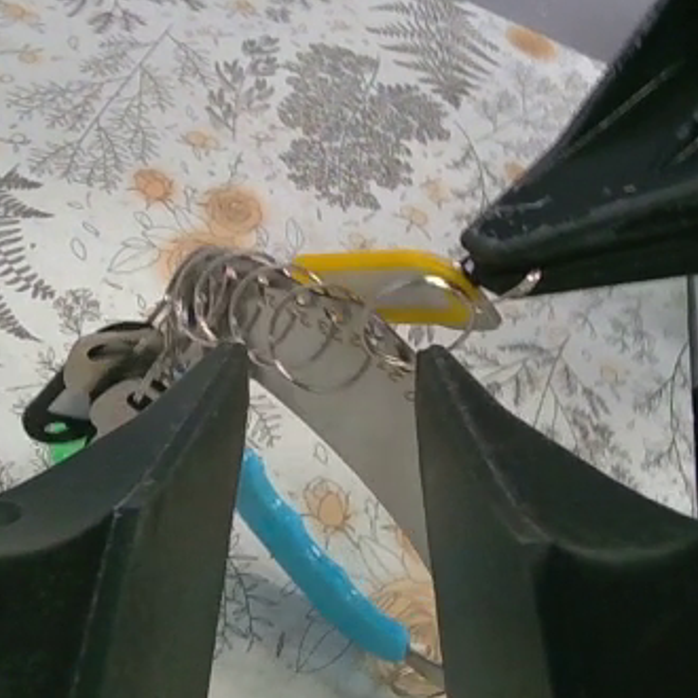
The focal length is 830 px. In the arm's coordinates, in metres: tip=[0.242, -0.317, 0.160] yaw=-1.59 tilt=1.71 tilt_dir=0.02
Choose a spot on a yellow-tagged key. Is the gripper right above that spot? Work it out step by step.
Yellow-tagged key: at (411, 286)
Going straight down, the gripper lands at: (183, 670)
Offset right in the image ≈ 0.015 m
Offset up in the image ≈ 0.016 m
Image right, in the arm's axes = (cos(yaw), sin(yaw)) = (cos(-1.59), sin(-1.59)) = (-0.019, -1.000)
Image up, in the arm's axes = (-sin(yaw), cos(yaw)) = (1.000, -0.019)
Move = offset right × image right + offset up × image up = 0.015 × (-0.019, -1.000) + 0.016 × (1.000, -0.019) = (0.016, -0.015) m
New position = tip + move = (0.242, -0.317) + (0.016, -0.015) = (0.258, -0.332) m
Length of the move = √(0.016² + (-0.015)²) = 0.022 m
Lined up (within 0.02 m)? 0.022 ≥ 0.02, so no
